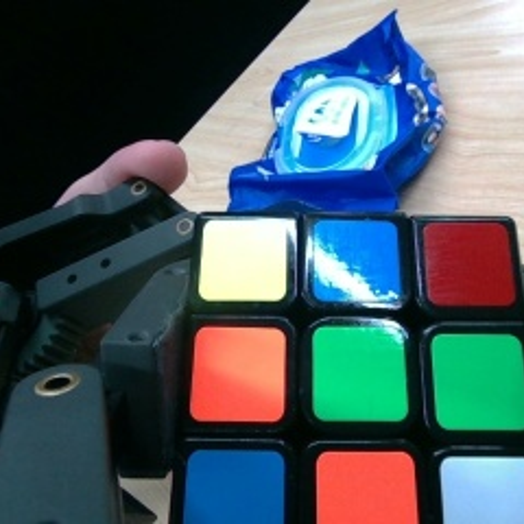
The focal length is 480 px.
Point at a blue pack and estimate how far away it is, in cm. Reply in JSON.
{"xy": [354, 101], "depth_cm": 33.3}
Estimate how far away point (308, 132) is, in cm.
31.5
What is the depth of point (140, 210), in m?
0.140
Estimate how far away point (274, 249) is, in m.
0.090
